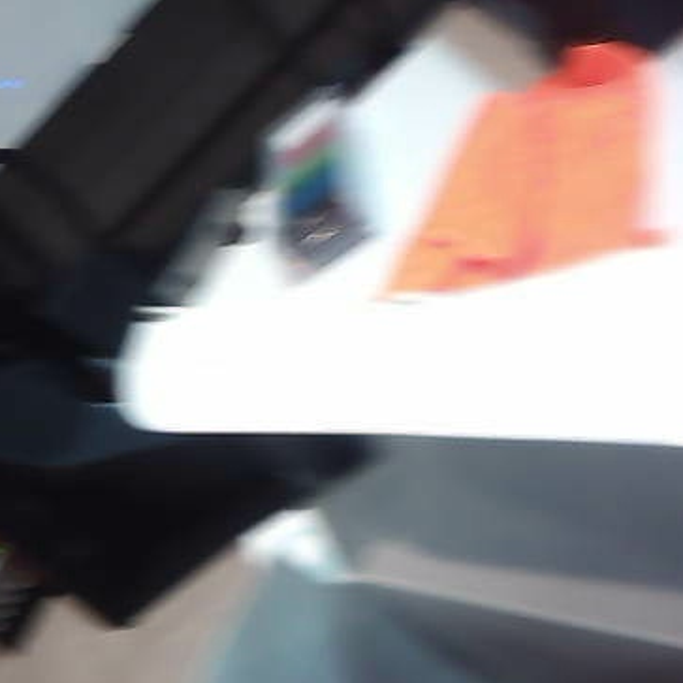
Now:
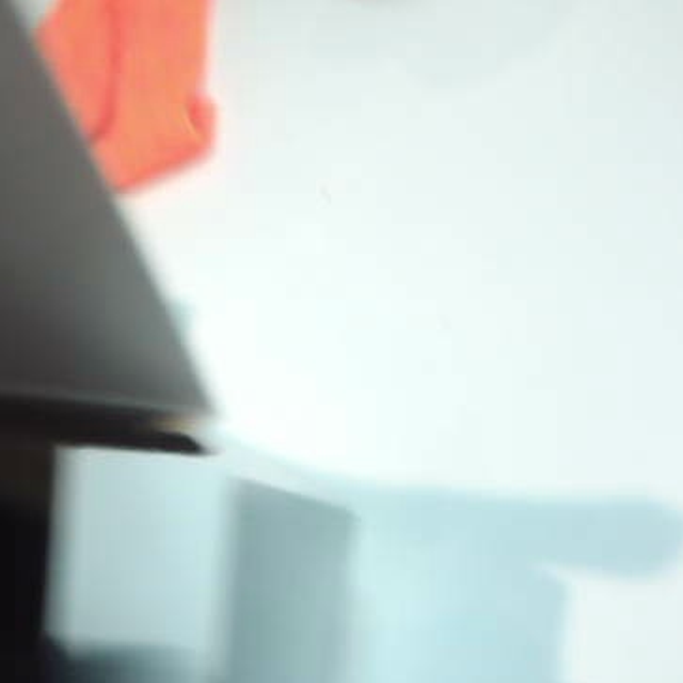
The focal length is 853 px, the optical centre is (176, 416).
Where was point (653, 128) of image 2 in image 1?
out of view
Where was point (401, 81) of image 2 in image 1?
out of view
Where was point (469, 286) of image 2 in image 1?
out of view
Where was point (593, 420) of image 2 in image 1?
out of view
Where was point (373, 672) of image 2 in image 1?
out of view
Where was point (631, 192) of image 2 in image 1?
out of view
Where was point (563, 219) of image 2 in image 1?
out of view
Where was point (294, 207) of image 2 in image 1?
out of view
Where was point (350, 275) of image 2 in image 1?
out of view
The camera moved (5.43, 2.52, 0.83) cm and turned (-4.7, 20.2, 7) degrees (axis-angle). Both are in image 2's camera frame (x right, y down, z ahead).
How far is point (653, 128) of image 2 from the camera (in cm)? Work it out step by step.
Same point in image 1: out of view, so can't triangulate
Depth: about 32.4 cm
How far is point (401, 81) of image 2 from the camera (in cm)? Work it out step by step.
Same point in image 1: out of view, so can't triangulate
Depth: about 41.4 cm
